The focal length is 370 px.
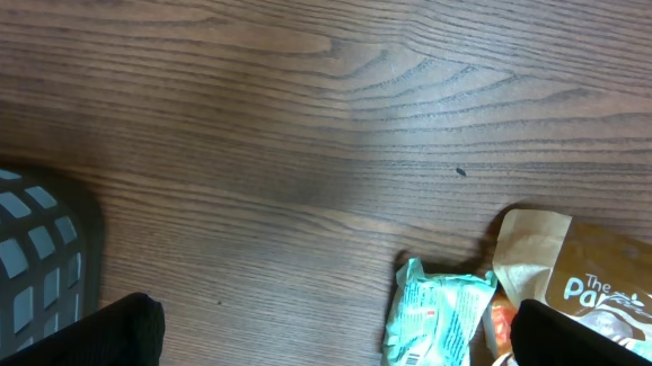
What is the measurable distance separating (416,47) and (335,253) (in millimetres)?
165

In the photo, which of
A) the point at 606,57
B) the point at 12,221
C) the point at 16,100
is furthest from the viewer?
the point at 16,100

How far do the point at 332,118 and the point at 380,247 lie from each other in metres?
0.11

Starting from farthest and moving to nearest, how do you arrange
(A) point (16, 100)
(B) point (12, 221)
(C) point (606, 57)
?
(A) point (16, 100), (C) point (606, 57), (B) point (12, 221)

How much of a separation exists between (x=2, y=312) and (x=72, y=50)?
0.589 feet

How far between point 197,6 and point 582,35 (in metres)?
0.27

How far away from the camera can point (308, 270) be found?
29.4 centimetres

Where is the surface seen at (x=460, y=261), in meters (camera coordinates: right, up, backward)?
(0.107, -0.063, -0.288)

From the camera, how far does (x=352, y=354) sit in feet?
1.02

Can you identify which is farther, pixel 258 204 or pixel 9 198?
pixel 258 204

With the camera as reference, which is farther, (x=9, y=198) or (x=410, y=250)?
(x=410, y=250)

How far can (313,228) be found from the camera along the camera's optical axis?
0.939ft

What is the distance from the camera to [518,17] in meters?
0.25

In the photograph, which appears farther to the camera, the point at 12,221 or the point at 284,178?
the point at 284,178

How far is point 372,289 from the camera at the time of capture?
29.6cm

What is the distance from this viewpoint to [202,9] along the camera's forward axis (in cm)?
25.4

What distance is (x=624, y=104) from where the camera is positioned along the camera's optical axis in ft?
0.84

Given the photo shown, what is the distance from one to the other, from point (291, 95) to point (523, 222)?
0.20 metres

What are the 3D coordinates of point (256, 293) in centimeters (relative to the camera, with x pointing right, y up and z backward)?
(-5.7, -9.1, -30.0)

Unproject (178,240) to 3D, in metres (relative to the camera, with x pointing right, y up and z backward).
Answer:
(-0.117, -0.046, -0.292)

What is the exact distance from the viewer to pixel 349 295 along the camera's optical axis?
0.978 feet

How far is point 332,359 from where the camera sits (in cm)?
31.2

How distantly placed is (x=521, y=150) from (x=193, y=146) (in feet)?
0.80
